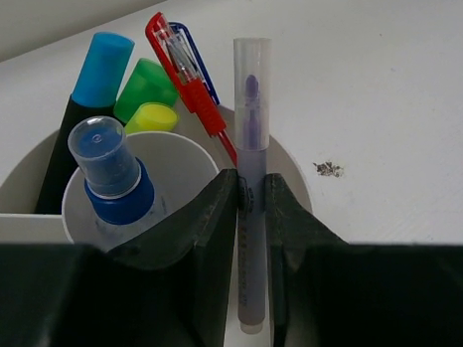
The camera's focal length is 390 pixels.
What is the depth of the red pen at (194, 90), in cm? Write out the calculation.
True size ≈ 1.4 cm
Opposite edges: (181, 98), (205, 84)
Size in the image = √((205 - 181)² + (98 - 84)²) = 28 px
Distance = focal length · true size / size in the image = 390 · 1.4 / 28 = 19.5 cm
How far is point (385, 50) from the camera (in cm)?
39.8
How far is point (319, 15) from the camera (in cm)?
42.5
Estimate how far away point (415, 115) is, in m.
0.347
